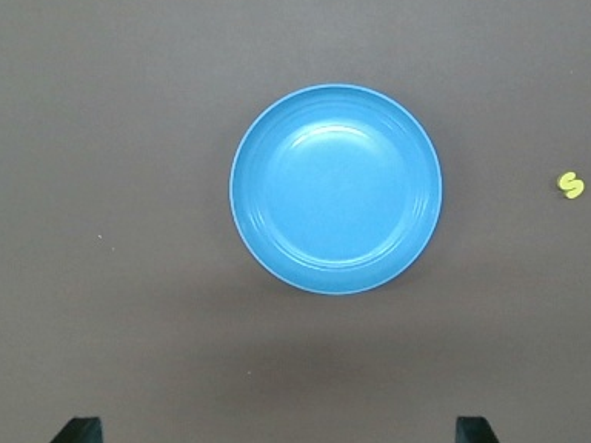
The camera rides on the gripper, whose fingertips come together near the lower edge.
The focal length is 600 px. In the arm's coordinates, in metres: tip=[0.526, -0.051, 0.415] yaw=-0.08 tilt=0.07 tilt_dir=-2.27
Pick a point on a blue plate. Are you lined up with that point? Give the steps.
Blue plate: at (336, 168)
Going straight down, the gripper lands at: (325, 208)
Gap right in the picture ≈ 0.011 m
Gap up in the picture ≈ 0.038 m
Picture right, in the arm's axes = (cos(yaw), sin(yaw)) = (cos(-0.08), sin(-0.08)) = (0.997, -0.080)
Picture up, in the arm's axes = (-sin(yaw), cos(yaw)) = (0.080, 0.997)
Move = gap right * picture right + gap up * picture up = 0.011 * (0.997, -0.080) + 0.038 * (0.080, 0.997) = (0.014, 0.037) m
New position = tip + move = (0.526, -0.051) + (0.014, 0.037) = (0.540, -0.014) m
Distance to move = sqrt(0.014^2 + 0.037^2) = 0.040 m
Lined up (within 0.02 m)? 0.040 >= 0.02, so no
